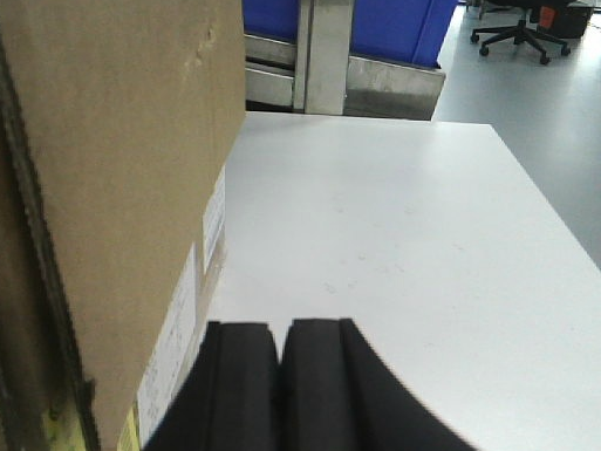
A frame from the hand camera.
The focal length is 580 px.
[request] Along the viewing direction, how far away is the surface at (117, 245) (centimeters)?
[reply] 15.8 centimeters
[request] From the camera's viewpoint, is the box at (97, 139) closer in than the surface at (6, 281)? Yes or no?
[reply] no
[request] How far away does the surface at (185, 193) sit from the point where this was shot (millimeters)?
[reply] 235 millimeters
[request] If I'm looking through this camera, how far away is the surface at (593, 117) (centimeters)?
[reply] 279.6 centimeters
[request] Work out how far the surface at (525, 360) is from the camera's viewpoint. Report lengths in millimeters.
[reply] 378 millimeters
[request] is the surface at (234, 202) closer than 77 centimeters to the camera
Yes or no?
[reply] yes
